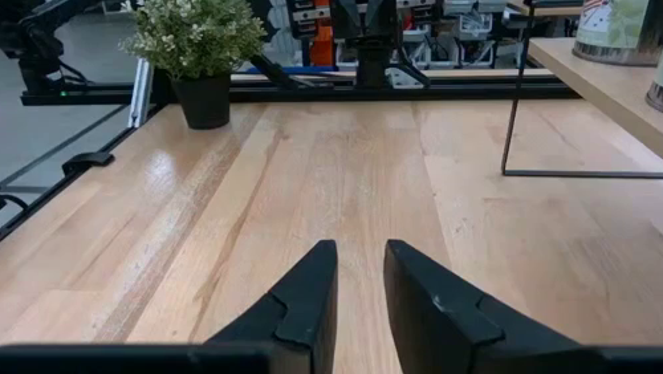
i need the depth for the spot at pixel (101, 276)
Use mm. 359 millimetres
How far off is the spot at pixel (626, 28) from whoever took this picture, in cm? 31.6 centimetres
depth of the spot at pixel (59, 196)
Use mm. 473 millimetres
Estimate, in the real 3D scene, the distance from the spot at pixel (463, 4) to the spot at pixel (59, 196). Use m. 2.126 metres
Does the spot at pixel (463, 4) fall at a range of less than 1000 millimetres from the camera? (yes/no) No
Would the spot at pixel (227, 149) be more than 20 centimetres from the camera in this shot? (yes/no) Yes
